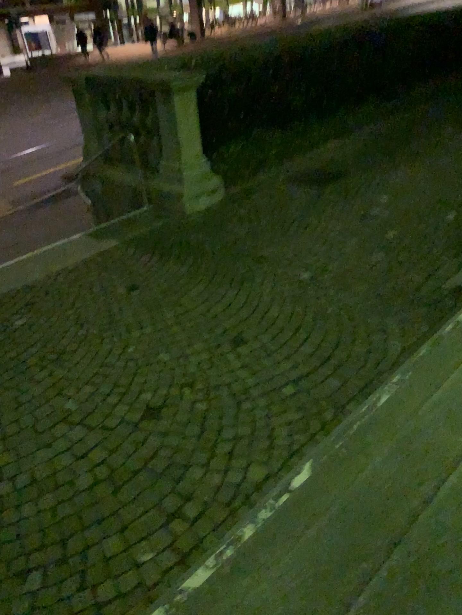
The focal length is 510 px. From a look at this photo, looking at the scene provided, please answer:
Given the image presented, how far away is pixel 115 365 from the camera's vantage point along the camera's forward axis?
350cm

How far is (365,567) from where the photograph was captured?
1751 millimetres

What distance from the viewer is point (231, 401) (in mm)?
3029

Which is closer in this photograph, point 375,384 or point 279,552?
point 279,552

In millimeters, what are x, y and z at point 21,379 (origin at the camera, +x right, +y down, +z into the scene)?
(-1437, 544, 3508)

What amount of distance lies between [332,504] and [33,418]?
6.32 ft

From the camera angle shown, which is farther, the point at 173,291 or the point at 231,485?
the point at 173,291

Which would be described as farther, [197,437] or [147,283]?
[147,283]

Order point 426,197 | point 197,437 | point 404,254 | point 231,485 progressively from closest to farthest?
1. point 231,485
2. point 197,437
3. point 404,254
4. point 426,197

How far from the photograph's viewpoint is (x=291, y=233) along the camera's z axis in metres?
4.77

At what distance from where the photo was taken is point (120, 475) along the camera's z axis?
104 inches

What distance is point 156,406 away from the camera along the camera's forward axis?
309cm

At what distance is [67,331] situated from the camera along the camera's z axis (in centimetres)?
398

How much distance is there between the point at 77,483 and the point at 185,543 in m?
0.74

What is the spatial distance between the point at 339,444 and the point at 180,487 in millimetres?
818

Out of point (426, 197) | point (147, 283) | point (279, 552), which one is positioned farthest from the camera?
point (426, 197)

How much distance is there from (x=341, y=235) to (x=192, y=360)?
1.98 m

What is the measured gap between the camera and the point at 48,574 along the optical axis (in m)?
2.20

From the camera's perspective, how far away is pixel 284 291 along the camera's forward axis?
4.12 m

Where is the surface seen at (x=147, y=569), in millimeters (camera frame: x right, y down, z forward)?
(-349, 1129, 2135)

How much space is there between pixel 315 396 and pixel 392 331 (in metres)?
0.85

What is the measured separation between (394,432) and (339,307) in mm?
1546

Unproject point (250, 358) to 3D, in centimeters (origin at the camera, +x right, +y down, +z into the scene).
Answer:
(13, 38, 337)
